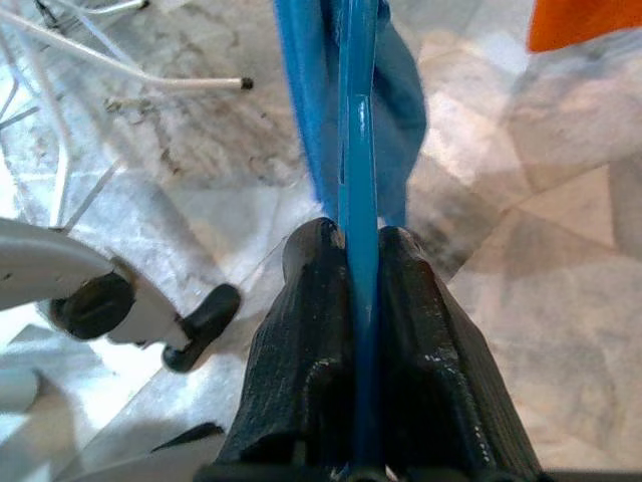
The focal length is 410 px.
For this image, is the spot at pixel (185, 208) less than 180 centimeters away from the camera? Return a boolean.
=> True
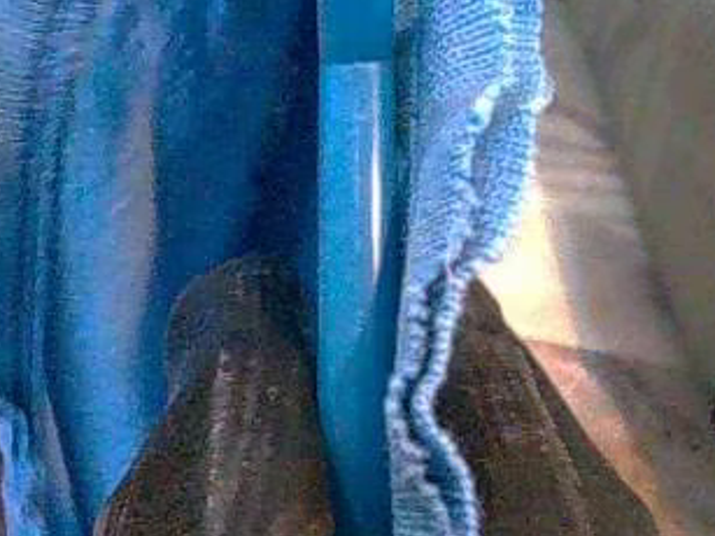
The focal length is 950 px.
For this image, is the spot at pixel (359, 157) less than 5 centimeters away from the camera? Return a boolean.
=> False
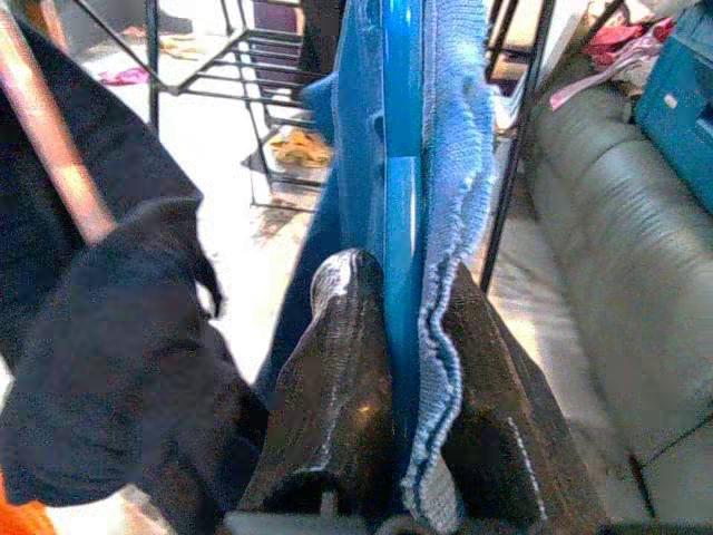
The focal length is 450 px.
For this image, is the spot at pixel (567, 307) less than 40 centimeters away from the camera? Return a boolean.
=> False
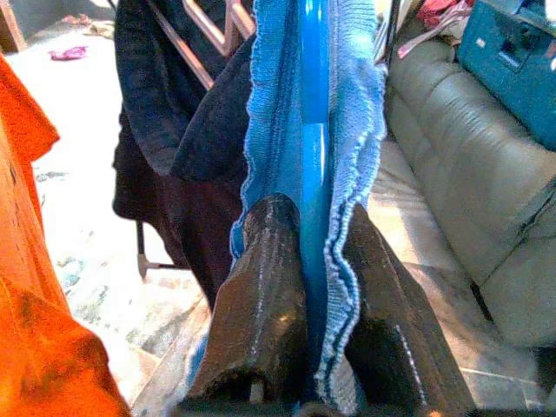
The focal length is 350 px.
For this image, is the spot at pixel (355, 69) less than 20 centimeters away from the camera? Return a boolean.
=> True
